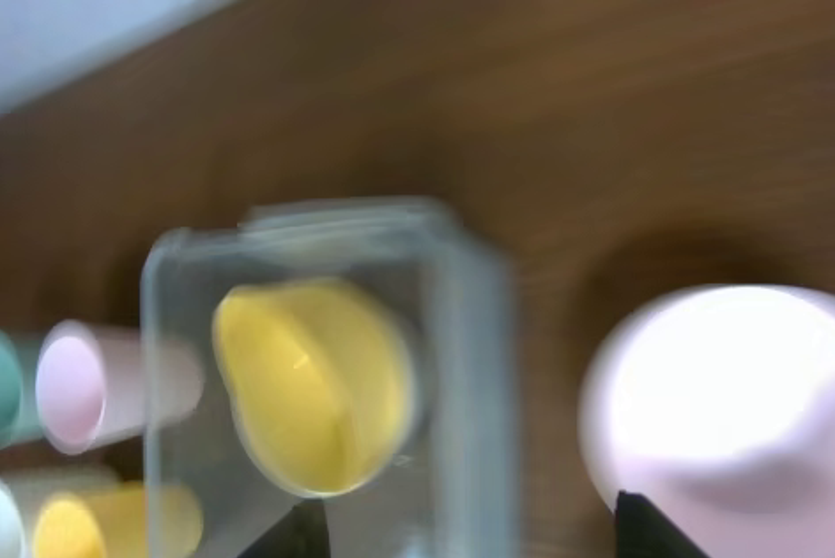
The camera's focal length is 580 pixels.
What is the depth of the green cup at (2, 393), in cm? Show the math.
True span: about 8.5 cm
Opposite edges: (1, 331), (3, 446)
Span in the image = sqrt((3 - 1)^2 + (446 - 331)^2) = 115 px
Distance = focal length * true span / span in the image = 580 * 8.5 / 115 = 42.9 cm
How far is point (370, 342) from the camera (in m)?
0.305
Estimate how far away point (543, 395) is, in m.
0.317
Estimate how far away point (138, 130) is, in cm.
48.1
